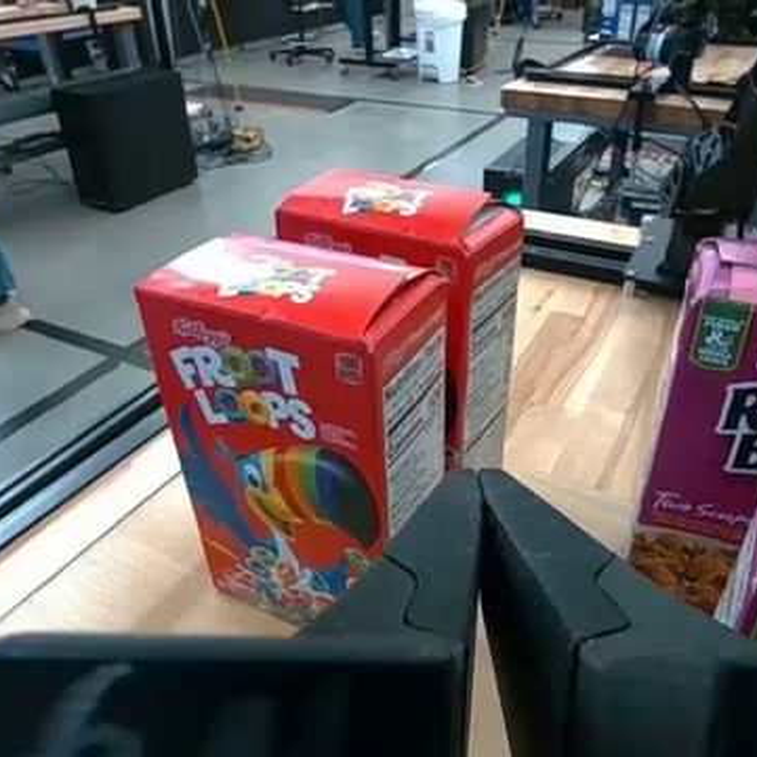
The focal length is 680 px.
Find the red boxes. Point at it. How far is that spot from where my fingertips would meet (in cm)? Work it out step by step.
Where the fingertips would meet: at (484, 504), depth ≈ 11.0 cm
Red boxes: at (301, 411), depth ≈ 17.3 cm
Forward = object depth - fingertip depth = 17.3 - 11.0 = 6.3 cm
Right of the fingertips ≈ -4.0 cm
Down from the fingertips ≈ -1.2 cm
Distance = sqrt(forward^2 + right^2 + down^2) = sqrt(6.3^2 + (-4.0)^2 + (-1.2)^2) = 7.6 cm
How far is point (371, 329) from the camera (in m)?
0.158
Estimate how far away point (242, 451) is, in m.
0.193
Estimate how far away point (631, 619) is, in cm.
6.1
